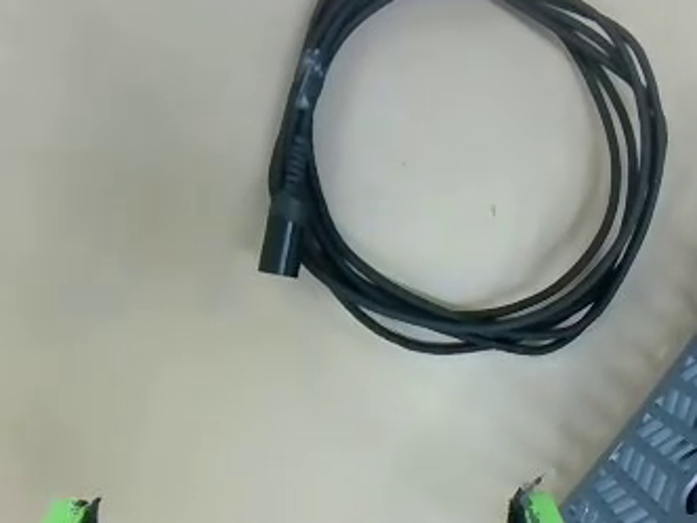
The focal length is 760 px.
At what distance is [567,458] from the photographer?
1.129 feet

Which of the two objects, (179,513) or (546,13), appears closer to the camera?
(546,13)

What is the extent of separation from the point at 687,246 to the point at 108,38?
27.8 cm

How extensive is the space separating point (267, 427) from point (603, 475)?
15.7 cm

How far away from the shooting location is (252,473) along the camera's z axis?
333 millimetres

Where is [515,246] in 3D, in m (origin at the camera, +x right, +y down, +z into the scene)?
(0.073, -0.007, 0.328)

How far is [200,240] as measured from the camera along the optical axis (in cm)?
31.8

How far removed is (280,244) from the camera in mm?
297

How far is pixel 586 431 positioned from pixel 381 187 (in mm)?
151

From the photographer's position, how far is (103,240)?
12.39 inches

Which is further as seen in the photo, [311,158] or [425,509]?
[425,509]

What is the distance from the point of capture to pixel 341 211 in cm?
32.0

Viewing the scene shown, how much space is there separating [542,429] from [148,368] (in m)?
0.183

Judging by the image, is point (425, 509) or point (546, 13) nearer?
point (546, 13)

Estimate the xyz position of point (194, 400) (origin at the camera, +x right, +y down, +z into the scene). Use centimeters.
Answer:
(-6.8, 6.1, 32.7)

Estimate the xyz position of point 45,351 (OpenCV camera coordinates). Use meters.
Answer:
(-0.135, 0.040, 0.319)

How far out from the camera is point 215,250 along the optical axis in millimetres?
319

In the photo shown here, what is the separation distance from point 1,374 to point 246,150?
152 millimetres

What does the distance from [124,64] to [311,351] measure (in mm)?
148

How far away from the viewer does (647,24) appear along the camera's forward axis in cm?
32.1

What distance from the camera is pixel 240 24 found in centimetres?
30.7
